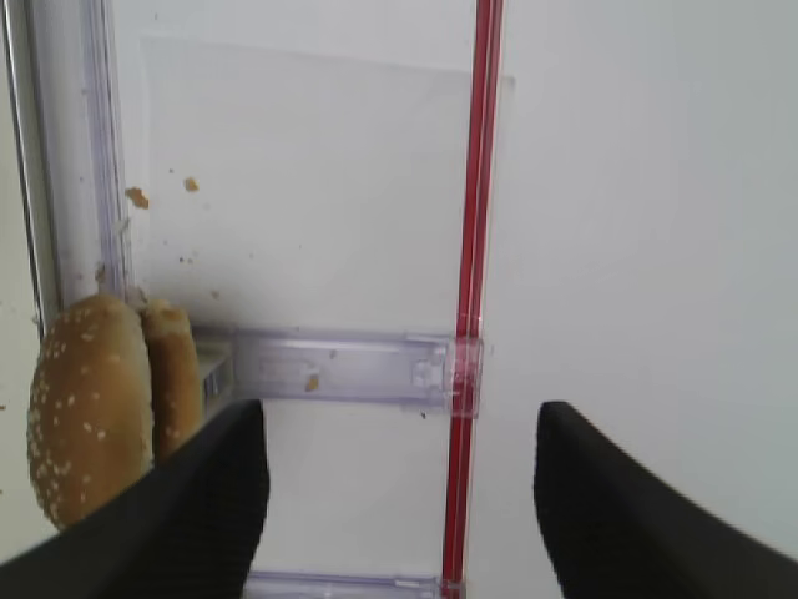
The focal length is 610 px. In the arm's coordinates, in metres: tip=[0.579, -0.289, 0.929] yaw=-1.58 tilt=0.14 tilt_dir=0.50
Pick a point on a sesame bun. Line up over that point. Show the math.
Sesame bun: at (86, 413)
Going straight down, the gripper lands at: (423, 263)
Gap right in the picture ≈ -0.101 m
Gap up in the picture ≈ -0.027 m
Picture right, in the arm's axes = (cos(yaw), sin(yaw)) = (cos(-1.58), sin(-1.58)) = (-0.009, -1.000)
Picture up, in the arm's axes = (-sin(yaw), cos(yaw)) = (1.000, -0.009)
Move = gap right × picture right + gap up × picture up = -0.101 × (-0.009, -1.000) + (-0.027) × (1.000, -0.009) = (-0.026, 0.101) m
New position = tip + move = (0.579, -0.289) + (-0.026, 0.101) = (0.553, -0.188) m
Distance to move = √((-0.026)² + 0.101²) = 0.104 m
Lined up to begin with (within 0.02 m)? 0.104 ≥ 0.02, so no
